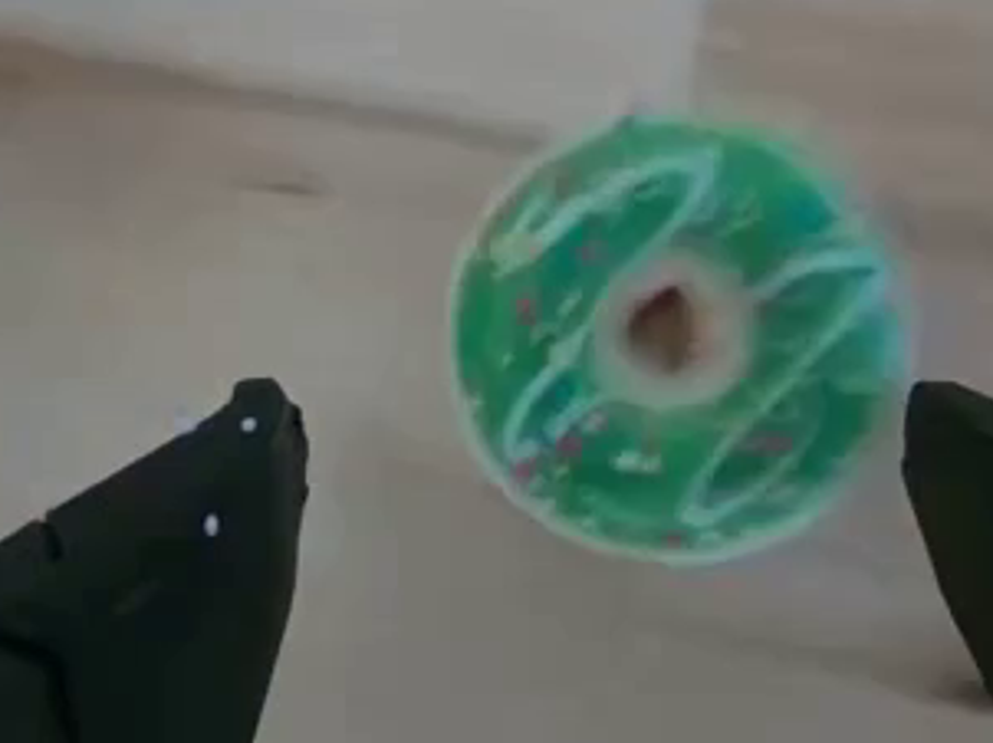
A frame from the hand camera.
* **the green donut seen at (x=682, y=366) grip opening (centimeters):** 4.7
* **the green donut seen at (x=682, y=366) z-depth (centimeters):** 11.3
